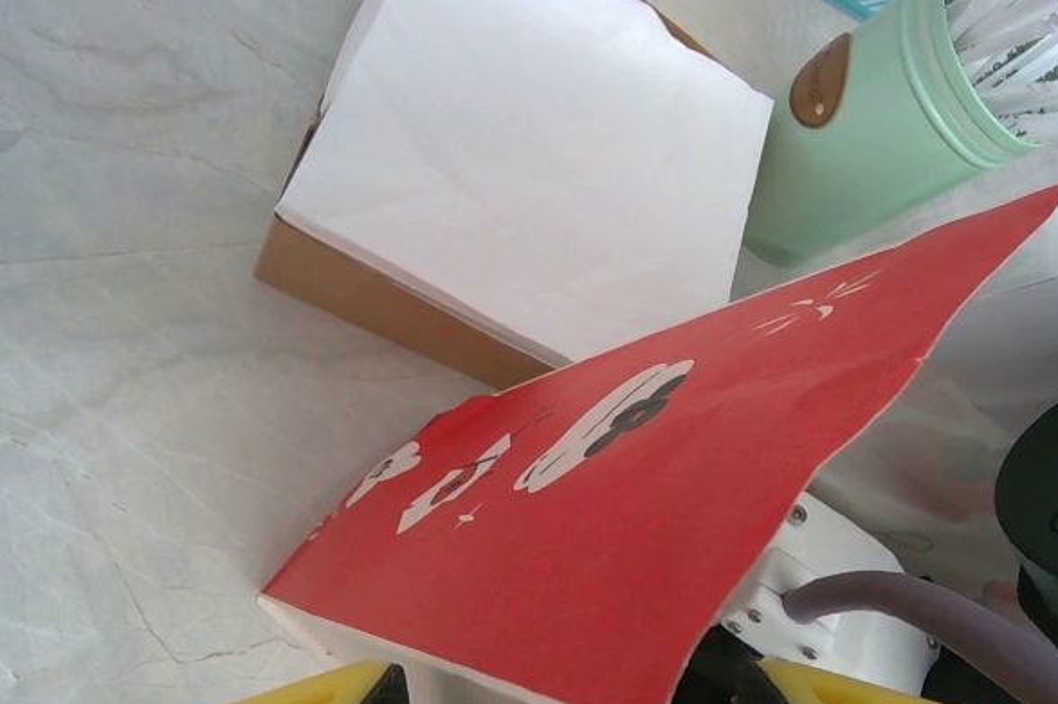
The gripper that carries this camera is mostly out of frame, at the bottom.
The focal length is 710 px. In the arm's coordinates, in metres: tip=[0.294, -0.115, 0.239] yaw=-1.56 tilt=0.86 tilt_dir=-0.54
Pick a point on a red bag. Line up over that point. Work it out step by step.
Red bag: at (613, 519)
Spot straight below the gripper: (279, 640)
Offset right in the image ≈ 0.006 m
Offset up in the image ≈ 0.023 m
Image right, in the arm's axes = (cos(yaw), sin(yaw)) = (cos(-1.56), sin(-1.56)) = (0.011, -1.000)
Image up, in the arm's axes = (-sin(yaw), cos(yaw)) = (1.000, 0.011)
Move = offset right × image right + offset up × image up = 0.006 × (0.011, -1.000) + 0.023 × (1.000, 0.011) = (0.023, -0.006) m
New position = tip + move = (0.294, -0.115) + (0.023, -0.006) = (0.317, -0.121) m
Length of the move = √(0.023² + (-0.006)²) = 0.024 m
Lined up before the move (within 0.02 m)? 0.024 ≥ 0.02, so no
